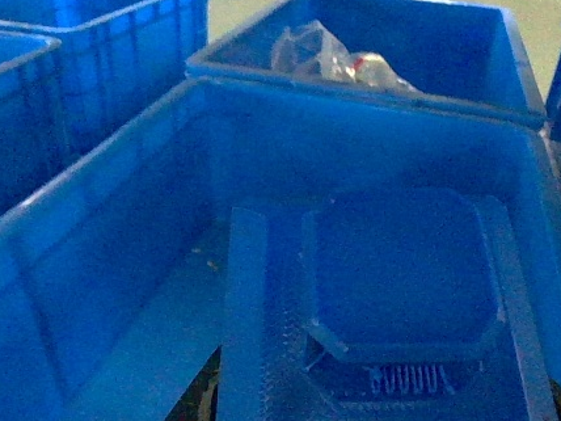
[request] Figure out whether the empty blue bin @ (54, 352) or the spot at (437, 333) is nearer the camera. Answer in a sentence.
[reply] In the depth comparison of the spot at (437, 333) and the empty blue bin @ (54, 352), the closer one is the spot at (437, 333).
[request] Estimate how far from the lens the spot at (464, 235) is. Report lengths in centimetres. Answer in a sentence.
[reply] Along the camera's viewing axis, the spot at (464, 235) is 7.4 centimeters out.
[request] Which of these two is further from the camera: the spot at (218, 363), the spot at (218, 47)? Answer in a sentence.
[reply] Comparing the spot at (218, 363) with the spot at (218, 47), the object at greater depth is the spot at (218, 47).
